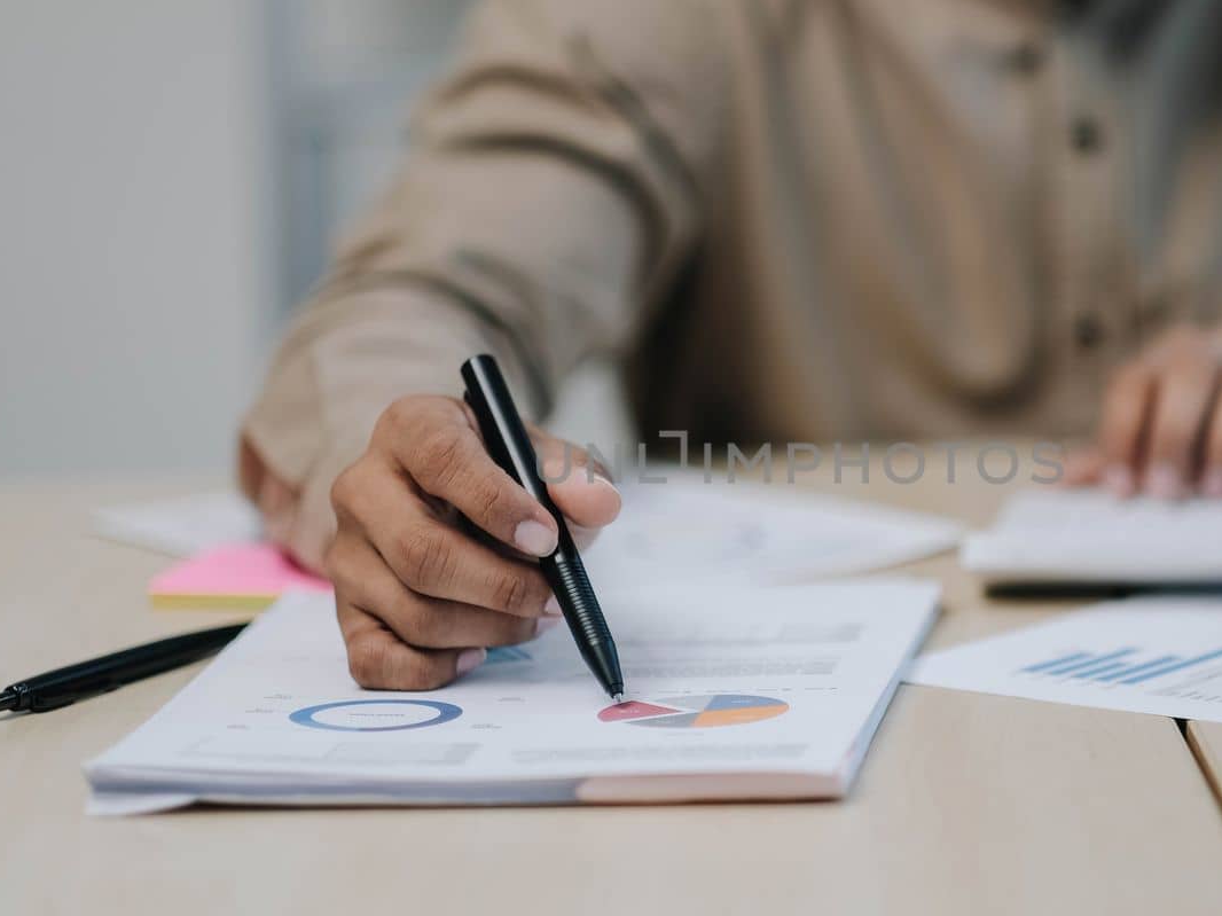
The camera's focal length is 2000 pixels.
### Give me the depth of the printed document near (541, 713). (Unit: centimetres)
67.4

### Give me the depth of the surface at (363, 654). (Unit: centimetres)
70.3

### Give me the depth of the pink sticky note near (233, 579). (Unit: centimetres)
86.6

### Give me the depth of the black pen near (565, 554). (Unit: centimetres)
70.0

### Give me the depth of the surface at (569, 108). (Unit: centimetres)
126.4

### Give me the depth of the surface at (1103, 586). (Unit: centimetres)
86.2

